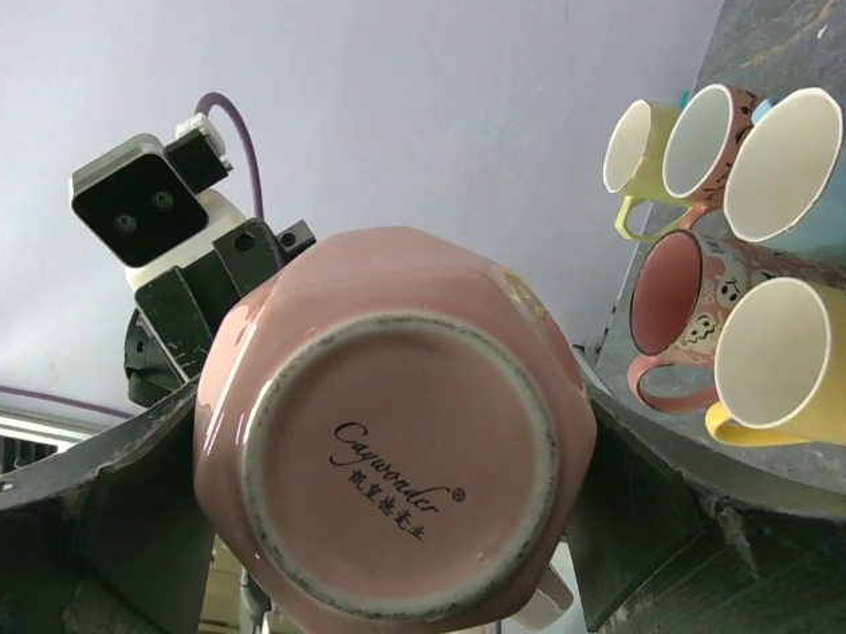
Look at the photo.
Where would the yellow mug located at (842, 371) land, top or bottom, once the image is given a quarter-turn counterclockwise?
top
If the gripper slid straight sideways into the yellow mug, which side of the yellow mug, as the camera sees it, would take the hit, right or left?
left
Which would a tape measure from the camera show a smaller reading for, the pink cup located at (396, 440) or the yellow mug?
the pink cup
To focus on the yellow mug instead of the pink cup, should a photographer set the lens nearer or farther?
farther
